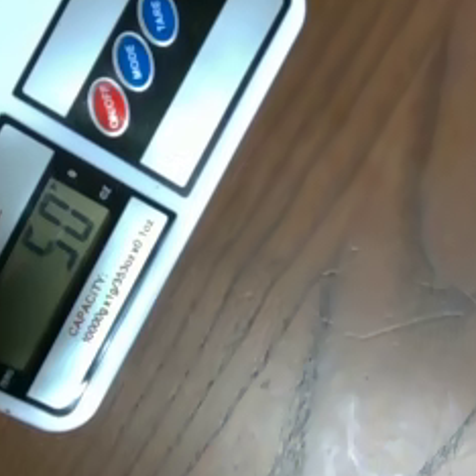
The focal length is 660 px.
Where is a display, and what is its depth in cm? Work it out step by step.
Pixel: (60, 239)
Opposite edges: (6, 261), (68, 293)
Size in the image = √((68 - 6)² + (293 - 261)²) = 70 px
Physical size ≈ 1.9 cm
Depth = focal length × physical size / size in the image = 660 × 1.9 / 70 = 17.9 cm
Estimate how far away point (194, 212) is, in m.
0.193
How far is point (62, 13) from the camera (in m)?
0.177
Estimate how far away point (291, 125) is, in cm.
21.0
